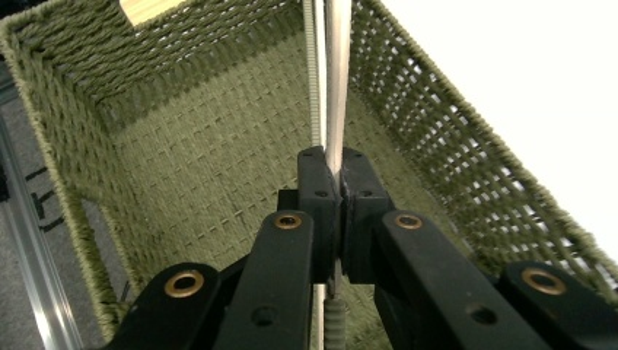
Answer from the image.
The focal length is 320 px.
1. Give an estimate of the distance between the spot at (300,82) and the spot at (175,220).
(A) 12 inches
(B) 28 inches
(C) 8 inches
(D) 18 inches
C
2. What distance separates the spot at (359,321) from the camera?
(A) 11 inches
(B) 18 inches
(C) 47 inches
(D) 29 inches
A
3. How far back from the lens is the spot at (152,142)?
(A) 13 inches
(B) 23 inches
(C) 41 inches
A
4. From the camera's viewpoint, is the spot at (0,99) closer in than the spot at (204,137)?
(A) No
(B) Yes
A
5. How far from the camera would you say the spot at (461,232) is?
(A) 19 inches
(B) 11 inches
B
